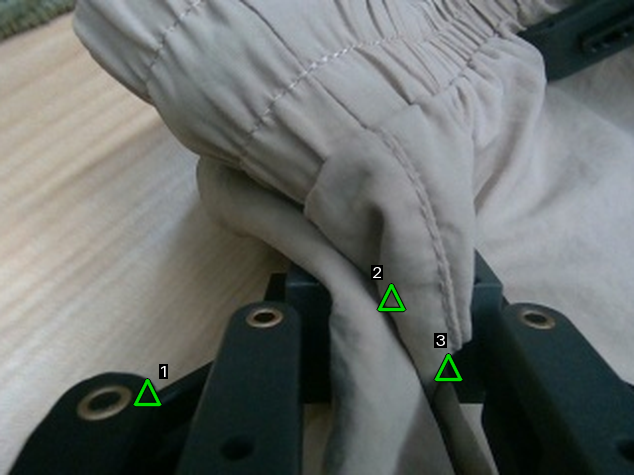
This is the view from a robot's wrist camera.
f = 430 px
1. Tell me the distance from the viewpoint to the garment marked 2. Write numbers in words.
eight centimetres
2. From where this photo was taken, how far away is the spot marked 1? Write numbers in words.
six centimetres
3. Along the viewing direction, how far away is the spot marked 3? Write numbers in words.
eight centimetres
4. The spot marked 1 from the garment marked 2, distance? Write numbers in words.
four centimetres
